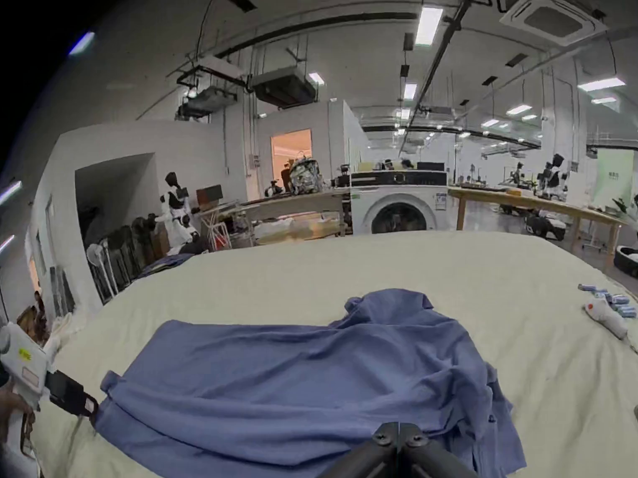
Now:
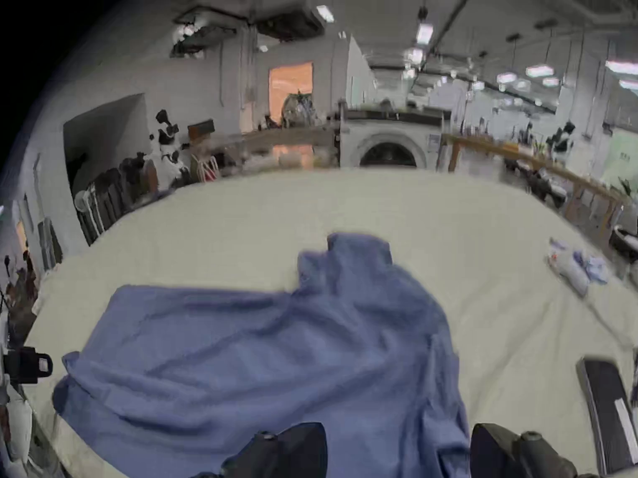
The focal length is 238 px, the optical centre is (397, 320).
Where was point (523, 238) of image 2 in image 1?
[556, 289]
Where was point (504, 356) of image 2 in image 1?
[577, 421]
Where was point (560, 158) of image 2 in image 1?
[554, 192]
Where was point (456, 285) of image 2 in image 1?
[516, 355]
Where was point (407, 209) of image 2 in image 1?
[441, 276]
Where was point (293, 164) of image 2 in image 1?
[304, 229]
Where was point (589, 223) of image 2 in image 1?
[591, 248]
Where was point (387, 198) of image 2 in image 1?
[417, 265]
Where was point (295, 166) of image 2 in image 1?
[306, 231]
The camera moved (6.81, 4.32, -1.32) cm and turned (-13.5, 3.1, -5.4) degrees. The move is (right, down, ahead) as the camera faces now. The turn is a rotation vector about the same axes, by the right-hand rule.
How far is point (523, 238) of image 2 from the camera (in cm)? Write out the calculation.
Match in image 1: (556, 289)
Lens distortion: too large to triangulate
Depth ≈ 51.3 cm
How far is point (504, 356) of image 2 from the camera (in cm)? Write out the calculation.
Match in image 1: (577, 421)
Lens distortion: too large to triangulate
Depth ≈ 26.9 cm
